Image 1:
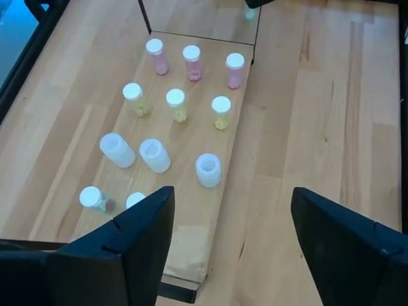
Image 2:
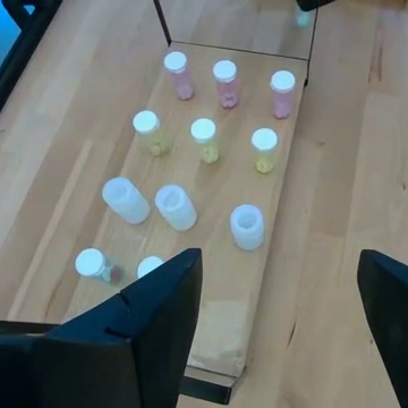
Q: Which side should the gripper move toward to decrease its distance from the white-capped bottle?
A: Left.
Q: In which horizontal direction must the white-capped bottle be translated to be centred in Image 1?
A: Right.
